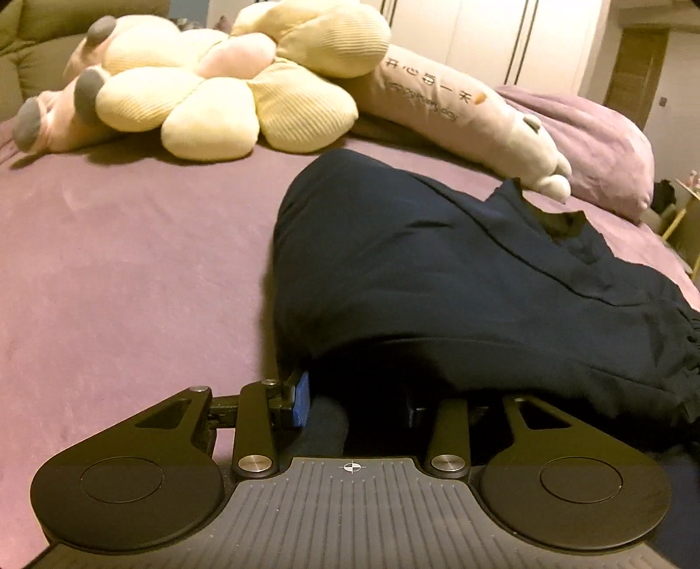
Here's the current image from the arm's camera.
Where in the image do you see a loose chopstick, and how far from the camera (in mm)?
I don't see any loose chopstick in this image.

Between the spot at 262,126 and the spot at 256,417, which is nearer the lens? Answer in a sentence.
Weighing the spot at 256,417 against the spot at 262,126 for camera distance, the nearer is the spot at 256,417.

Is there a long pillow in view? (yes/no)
Yes.

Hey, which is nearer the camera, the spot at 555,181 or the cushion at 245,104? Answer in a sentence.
From the camera's viewpoint, the closer of the spot at 555,181 and the cushion at 245,104 is the cushion at 245,104.

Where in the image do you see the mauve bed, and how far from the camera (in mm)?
131,262, 223 mm

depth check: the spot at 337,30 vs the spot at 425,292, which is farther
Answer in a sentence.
Between the spot at 337,30 and the spot at 425,292, the one lying at greater depth is the spot at 337,30.

